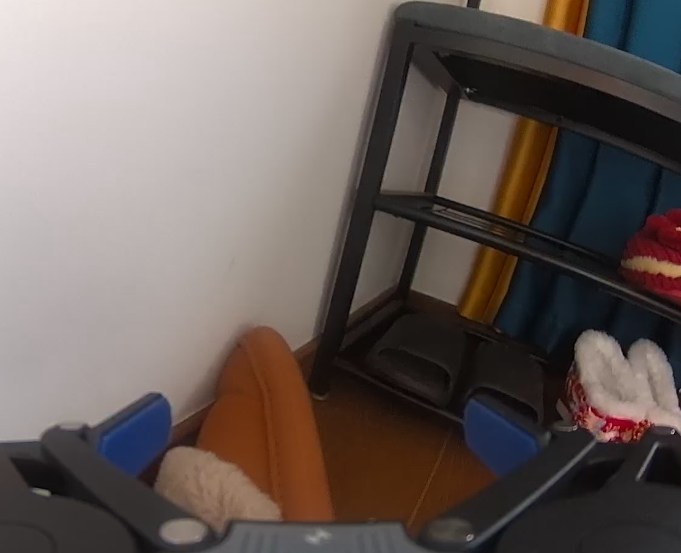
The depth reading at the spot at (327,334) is 545 mm.
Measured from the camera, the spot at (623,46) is 584 mm away.
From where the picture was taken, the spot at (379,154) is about 482 mm away.
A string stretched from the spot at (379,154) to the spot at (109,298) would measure 331 mm.
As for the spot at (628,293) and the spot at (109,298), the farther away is the spot at (628,293).
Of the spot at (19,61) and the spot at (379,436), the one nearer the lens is the spot at (19,61).
